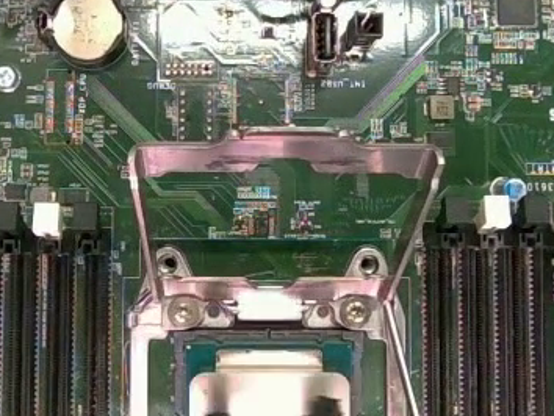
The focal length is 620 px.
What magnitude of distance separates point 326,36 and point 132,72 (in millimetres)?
55

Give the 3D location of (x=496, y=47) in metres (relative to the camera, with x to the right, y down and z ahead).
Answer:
(0.063, -0.046, 0.182)

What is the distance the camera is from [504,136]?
0.596ft

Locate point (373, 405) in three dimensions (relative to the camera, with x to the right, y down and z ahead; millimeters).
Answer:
(26, 54, 175)

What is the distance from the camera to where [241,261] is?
0.17m

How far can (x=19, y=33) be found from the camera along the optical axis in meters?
0.17

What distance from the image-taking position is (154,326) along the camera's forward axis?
0.558ft

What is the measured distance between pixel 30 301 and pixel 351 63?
11.2 centimetres

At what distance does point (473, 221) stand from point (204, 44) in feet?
0.29

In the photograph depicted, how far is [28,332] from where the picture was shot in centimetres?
16.6

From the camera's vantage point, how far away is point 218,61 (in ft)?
0.58

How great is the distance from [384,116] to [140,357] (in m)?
0.10

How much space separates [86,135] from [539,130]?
0.13m

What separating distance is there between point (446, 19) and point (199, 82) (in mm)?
74

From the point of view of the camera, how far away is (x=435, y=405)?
0.576 feet

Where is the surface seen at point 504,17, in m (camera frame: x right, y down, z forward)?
(0.066, -0.055, 0.182)

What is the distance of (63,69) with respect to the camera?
17.2 centimetres

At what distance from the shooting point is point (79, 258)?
6.59 inches
